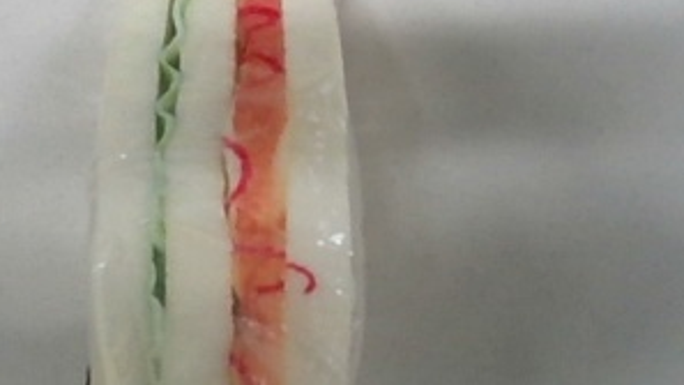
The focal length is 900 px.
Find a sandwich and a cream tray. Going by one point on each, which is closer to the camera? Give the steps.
Sandwich: pixel (229, 307), depth ≈ 15.4 cm
Cream tray: pixel (662, 28), depth ≈ 21.7 cm
Depths: 15.4 < 21.7
Closer to the camera: sandwich
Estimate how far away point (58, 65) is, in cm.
22.1
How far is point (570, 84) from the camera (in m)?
0.221
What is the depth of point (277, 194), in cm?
16.6
